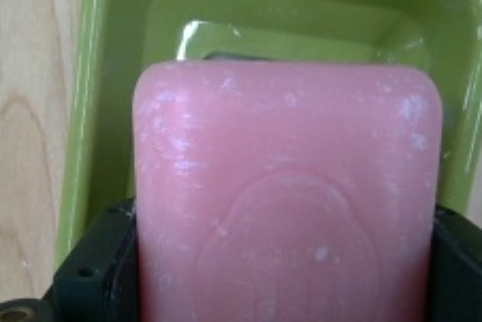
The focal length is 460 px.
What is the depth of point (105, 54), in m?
0.105
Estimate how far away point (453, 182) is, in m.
0.103
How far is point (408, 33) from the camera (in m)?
0.113
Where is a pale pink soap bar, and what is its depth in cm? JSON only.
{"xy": [286, 148], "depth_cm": 7.1}
